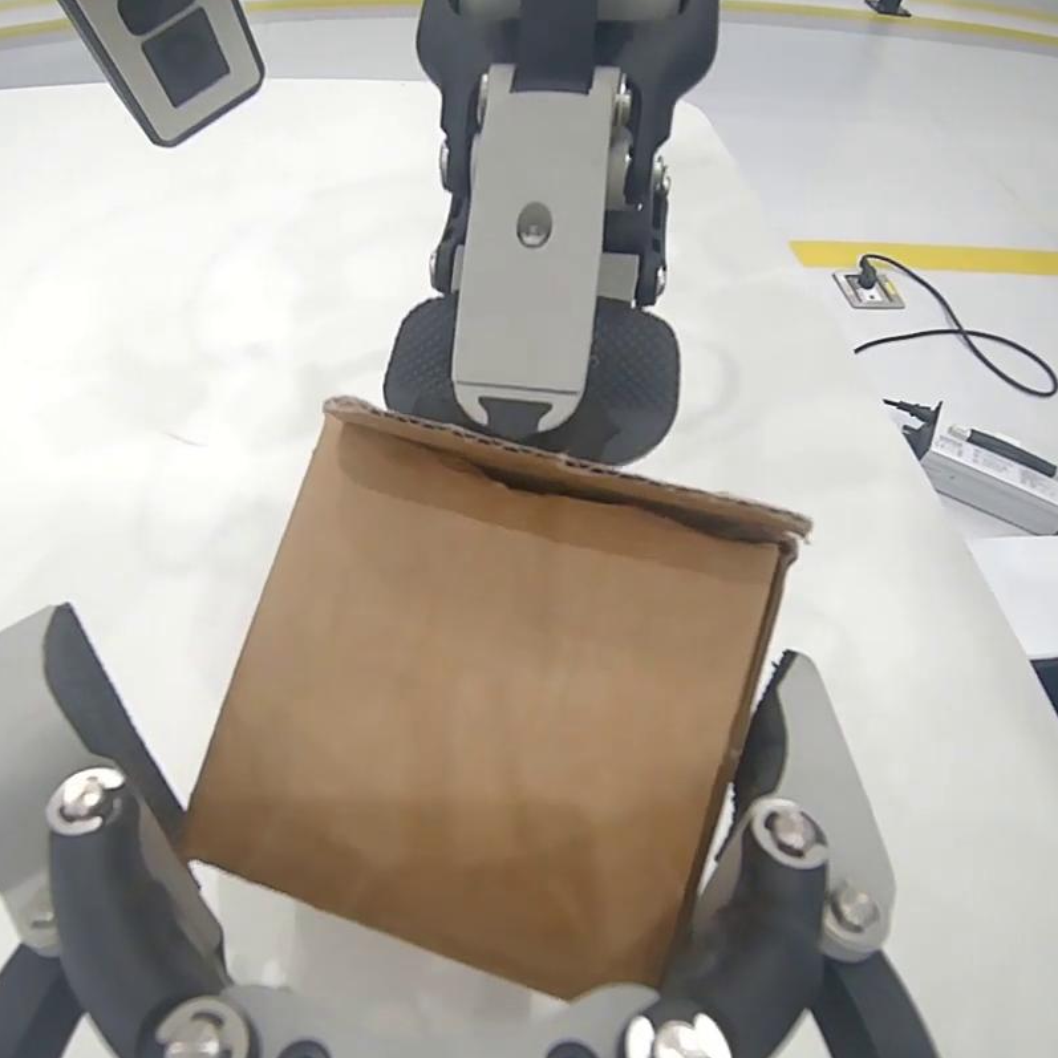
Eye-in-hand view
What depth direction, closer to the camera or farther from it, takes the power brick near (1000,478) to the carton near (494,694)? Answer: Closer.
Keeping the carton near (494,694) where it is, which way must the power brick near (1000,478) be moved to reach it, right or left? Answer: Left.
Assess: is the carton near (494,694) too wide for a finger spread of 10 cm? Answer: No.
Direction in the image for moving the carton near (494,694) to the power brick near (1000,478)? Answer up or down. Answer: Up.
